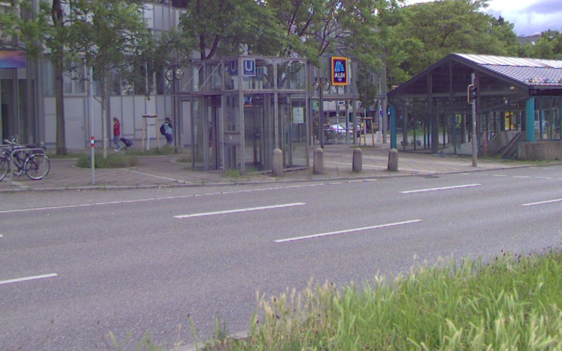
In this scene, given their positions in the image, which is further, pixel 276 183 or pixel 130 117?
pixel 130 117

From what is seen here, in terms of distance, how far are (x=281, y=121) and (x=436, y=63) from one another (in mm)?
12020

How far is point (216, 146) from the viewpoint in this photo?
18.7 m

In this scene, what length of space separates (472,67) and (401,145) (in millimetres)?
6041

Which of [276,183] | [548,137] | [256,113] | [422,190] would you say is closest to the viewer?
[422,190]

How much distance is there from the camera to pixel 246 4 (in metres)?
19.6

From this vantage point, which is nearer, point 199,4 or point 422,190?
point 422,190

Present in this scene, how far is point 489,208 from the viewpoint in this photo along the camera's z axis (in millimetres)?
10526

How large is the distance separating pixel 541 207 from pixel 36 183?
1133 centimetres

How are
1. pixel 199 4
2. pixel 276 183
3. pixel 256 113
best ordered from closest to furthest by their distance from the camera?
pixel 276 183
pixel 256 113
pixel 199 4

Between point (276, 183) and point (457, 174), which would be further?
point (457, 174)

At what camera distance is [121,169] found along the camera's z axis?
687 inches

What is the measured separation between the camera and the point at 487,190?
13.3 metres

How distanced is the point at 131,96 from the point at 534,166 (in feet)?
62.5

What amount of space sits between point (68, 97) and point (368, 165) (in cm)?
1630

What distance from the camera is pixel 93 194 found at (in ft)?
43.6

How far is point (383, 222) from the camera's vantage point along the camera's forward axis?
9.17 m

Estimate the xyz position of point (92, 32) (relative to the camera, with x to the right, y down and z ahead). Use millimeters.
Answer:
(-6814, -4937, 19808)

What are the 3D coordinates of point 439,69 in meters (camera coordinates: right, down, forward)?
(7.88, -5.12, 28.95)

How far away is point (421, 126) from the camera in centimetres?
3137

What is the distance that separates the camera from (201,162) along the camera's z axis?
726 inches

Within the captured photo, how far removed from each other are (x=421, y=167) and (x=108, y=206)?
11519 mm

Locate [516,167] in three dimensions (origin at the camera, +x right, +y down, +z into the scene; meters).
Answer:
(7.83, -0.31, 19.84)
